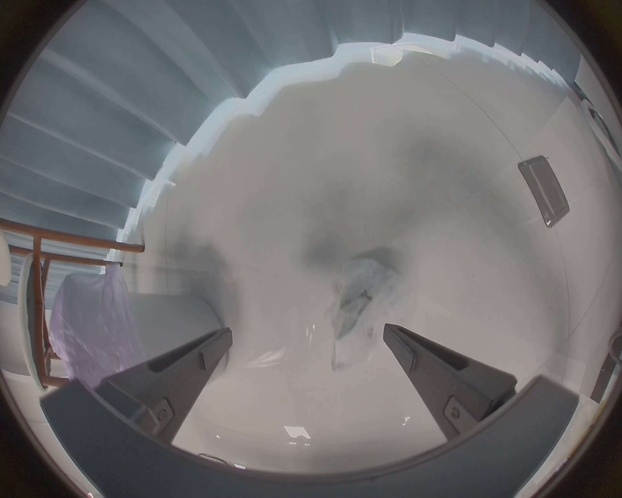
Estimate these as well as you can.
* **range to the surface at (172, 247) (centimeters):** 35.7
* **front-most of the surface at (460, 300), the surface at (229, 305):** surface at (460, 300)
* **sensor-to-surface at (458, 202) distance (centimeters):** 17.6
